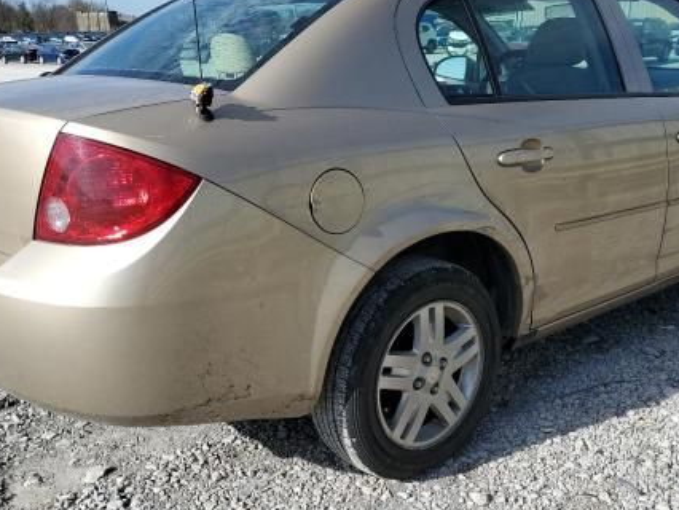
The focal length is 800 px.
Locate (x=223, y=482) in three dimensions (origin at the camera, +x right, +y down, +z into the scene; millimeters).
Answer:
(-369, 729, 2610)

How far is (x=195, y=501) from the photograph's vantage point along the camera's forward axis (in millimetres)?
2515

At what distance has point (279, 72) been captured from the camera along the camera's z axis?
2.26m

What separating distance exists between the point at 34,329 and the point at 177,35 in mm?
1233

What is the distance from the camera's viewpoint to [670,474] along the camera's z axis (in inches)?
102

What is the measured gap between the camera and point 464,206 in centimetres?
247

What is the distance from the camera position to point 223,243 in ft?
6.55

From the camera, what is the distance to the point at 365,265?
7.32 ft

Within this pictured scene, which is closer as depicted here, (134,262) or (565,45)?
(134,262)

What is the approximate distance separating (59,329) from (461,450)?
1.40 meters

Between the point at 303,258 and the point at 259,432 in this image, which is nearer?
the point at 303,258

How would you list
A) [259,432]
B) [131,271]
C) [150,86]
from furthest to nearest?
[259,432], [150,86], [131,271]

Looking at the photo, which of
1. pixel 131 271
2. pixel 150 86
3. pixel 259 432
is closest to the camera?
pixel 131 271

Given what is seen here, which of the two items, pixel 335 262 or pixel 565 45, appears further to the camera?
pixel 565 45

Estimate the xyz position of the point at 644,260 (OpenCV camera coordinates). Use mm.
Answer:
(1258, 23, 3241)

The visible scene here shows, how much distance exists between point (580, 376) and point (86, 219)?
7.16 ft

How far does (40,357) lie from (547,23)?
2.17 meters

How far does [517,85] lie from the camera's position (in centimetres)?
277

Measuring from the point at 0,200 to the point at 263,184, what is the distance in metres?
0.71

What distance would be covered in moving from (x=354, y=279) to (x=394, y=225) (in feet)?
0.66

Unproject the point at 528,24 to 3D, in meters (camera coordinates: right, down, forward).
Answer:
(0.71, -0.87, 2.97)

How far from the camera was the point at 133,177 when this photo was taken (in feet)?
6.41

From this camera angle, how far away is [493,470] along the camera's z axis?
8.69 feet
